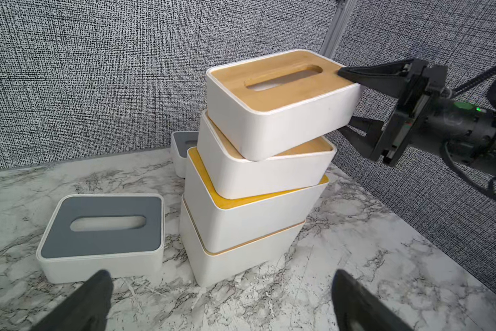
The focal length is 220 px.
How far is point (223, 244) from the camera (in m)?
0.320
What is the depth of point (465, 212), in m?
0.562
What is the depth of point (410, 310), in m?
0.419
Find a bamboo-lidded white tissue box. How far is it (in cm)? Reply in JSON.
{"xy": [279, 98], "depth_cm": 23.8}
